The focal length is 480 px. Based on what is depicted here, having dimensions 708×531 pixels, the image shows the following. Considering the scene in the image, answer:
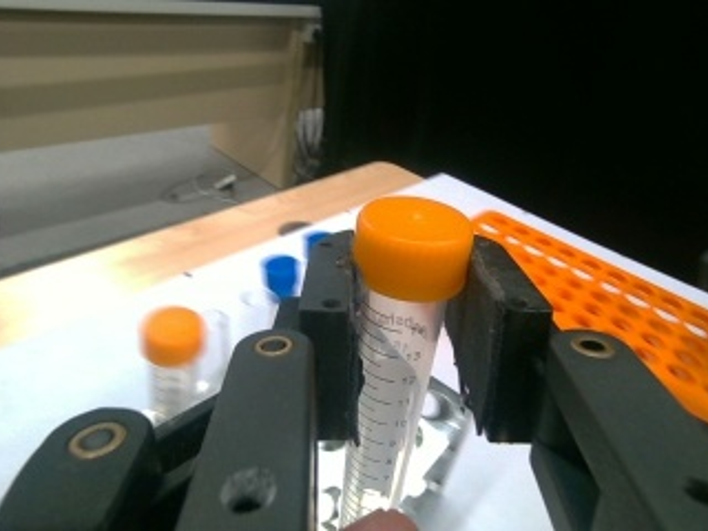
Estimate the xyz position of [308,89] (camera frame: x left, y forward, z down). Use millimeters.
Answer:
(173, 1824, -668)

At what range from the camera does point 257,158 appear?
2.039 meters

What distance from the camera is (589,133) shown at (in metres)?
1.090

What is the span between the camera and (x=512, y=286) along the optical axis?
0.082 m

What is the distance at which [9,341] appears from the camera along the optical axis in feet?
1.112

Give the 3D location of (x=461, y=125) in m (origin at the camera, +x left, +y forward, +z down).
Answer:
(-0.297, 1.330, -0.389)

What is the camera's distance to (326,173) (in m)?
1.596

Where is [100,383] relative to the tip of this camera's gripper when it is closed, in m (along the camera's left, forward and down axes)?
(0.168, 0.186, 0.072)

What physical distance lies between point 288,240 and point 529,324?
40.6 centimetres

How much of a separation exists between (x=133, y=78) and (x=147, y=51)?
8.6cm

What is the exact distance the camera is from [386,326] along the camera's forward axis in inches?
3.88

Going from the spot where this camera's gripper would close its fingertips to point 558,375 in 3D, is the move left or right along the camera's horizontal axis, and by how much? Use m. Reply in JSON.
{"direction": "right", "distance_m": 0.019}

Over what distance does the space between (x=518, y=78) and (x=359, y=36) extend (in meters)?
0.473

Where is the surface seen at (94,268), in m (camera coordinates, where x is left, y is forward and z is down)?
(0.229, 0.420, 0.003)

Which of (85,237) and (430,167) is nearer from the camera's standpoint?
(430,167)

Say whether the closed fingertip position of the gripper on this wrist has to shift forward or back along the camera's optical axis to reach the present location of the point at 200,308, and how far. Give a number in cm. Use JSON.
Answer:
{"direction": "forward", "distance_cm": 25.6}

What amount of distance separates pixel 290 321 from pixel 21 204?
1.973 meters

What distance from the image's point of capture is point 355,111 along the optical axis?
147.4 centimetres

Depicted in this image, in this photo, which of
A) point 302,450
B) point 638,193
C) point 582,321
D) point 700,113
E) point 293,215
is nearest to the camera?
point 302,450

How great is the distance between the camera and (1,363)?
0.981 feet

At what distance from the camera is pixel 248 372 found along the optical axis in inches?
2.57

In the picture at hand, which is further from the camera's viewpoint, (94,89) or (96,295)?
(94,89)

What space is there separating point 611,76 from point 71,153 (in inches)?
80.22

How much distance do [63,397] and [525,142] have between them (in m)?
1.169

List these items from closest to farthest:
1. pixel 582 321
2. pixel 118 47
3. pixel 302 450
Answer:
pixel 302 450 → pixel 582 321 → pixel 118 47

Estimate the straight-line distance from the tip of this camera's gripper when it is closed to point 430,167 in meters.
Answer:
1.387

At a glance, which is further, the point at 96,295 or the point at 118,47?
the point at 118,47
